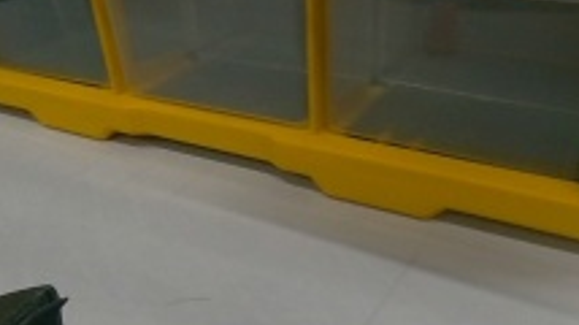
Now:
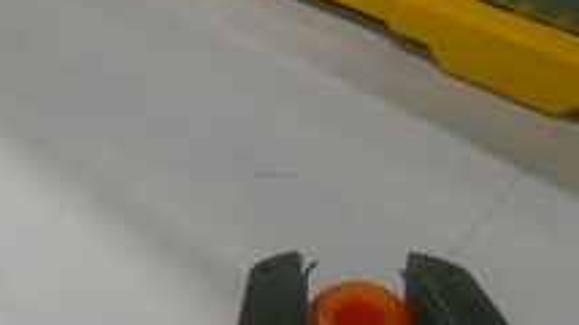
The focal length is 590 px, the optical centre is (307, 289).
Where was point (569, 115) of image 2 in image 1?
[437, 216]
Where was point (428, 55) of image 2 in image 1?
[312, 184]
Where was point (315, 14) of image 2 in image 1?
[211, 164]
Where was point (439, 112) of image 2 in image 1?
[328, 228]
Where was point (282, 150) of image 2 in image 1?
[193, 278]
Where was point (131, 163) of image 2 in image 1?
hidden
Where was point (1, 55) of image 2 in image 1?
out of view
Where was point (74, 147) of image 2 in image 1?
out of view
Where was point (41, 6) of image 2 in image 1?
out of view
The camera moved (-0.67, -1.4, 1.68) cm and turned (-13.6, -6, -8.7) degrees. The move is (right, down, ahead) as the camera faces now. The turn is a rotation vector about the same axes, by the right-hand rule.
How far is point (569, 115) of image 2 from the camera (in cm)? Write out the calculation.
Same point in image 1: (437, 216)
Lens distortion: small
Corrected for the turn = (437, 216) rotated by (13.6, 6, 8.7) degrees = (535, 90)
Shift in x = 535 - 569 = -34 px
Pixels from centre = 535 - 307 = 228 px
Depth = (focal length * move right - pixels from centre * move ahead) / shift = (590 * (-0.67) - 228 * 1.68) / (-34) = (-395.3 - 383.04) / (-34) = -778.34 / (-34) = 22.9 cm
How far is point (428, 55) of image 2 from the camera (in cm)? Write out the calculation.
Same point in image 1: (312, 184)
Lens distortion: small
Corrected for the turn = (312, 184) rotated by (13.6, 6, 8.7) degrees = (405, 36)
Shift in x = 405 - 428 = -23 px
Pixels from centre = 405 - 307 = 98 px
Depth = (focal length * move right - pixels from centre * move ahead) / shift = (590 * (-0.67) - 98 * 1.68) / (-23) = (-395.3 - 164.64) / (-23) = -559.94 / (-23) = 24.3 cm
